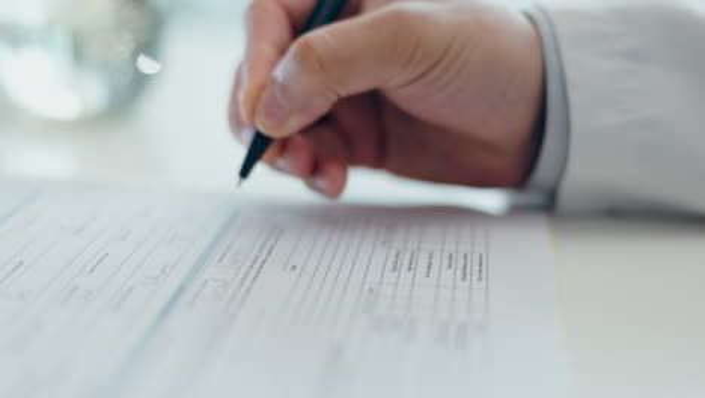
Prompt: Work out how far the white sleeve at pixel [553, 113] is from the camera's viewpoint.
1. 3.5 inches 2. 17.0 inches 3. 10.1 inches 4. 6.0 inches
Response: 2

